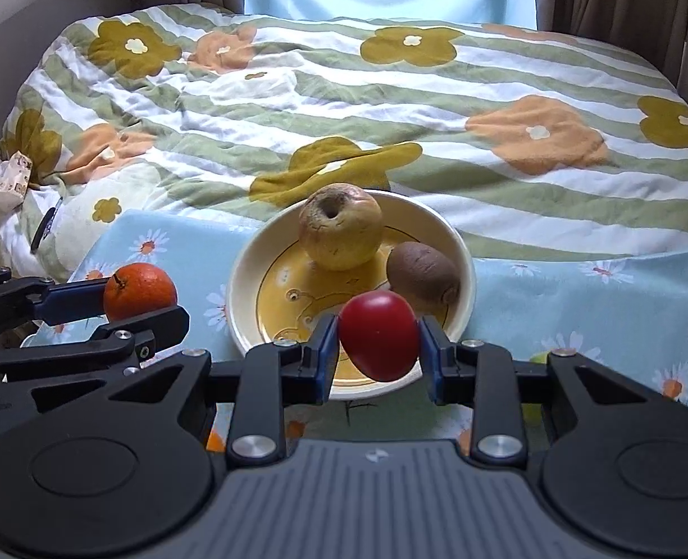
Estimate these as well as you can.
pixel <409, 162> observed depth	680 mm
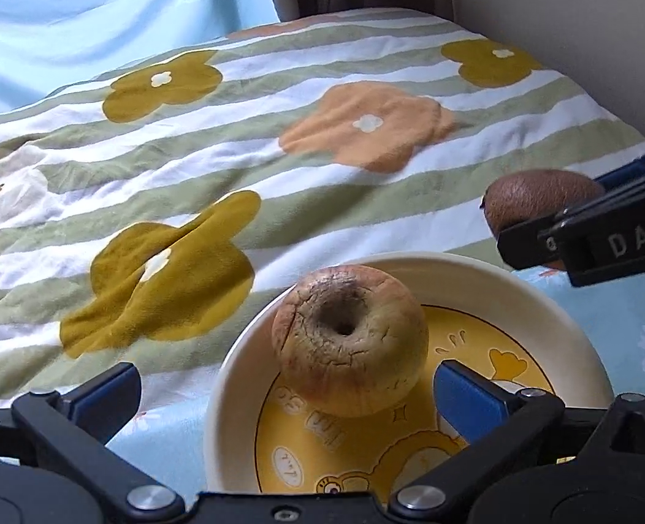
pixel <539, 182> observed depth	176 mm
